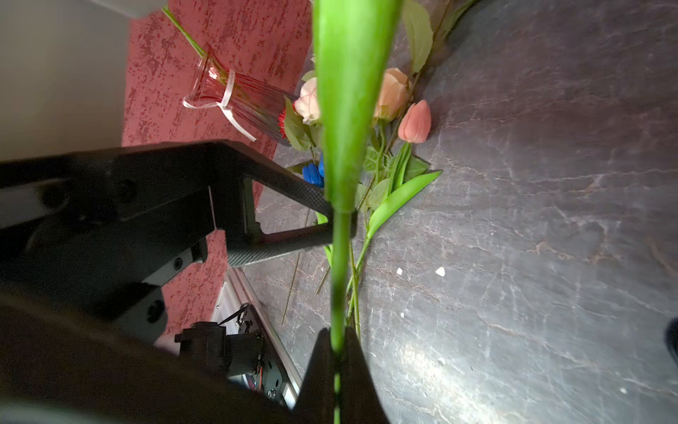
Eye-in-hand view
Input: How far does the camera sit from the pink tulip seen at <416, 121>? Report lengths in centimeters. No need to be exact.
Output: 27 cm
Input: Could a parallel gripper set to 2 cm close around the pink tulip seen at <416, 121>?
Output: Nope
